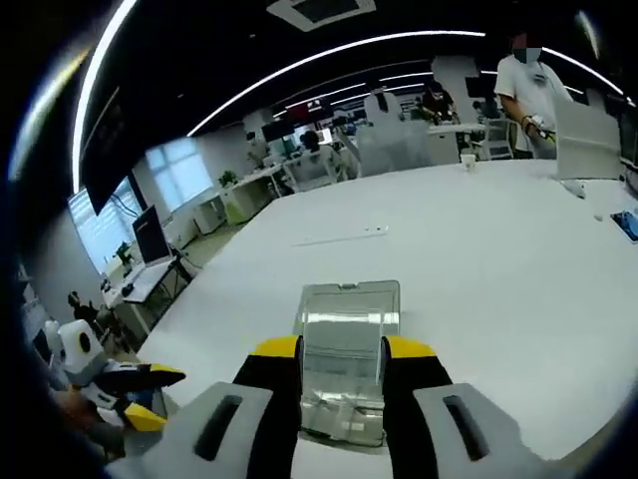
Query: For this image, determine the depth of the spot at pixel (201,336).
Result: ~418 millimetres.
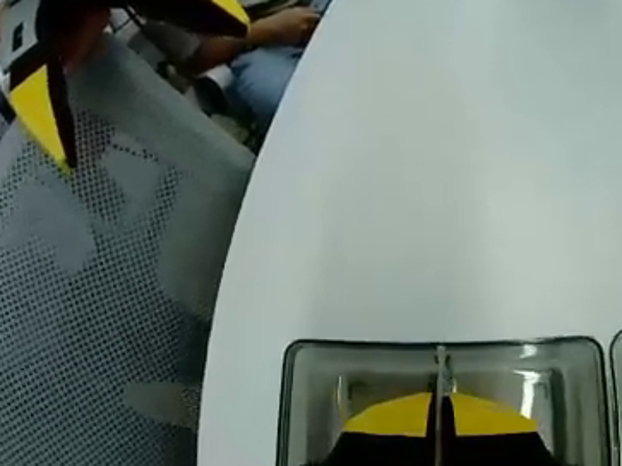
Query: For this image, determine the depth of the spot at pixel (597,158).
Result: ~166 millimetres.
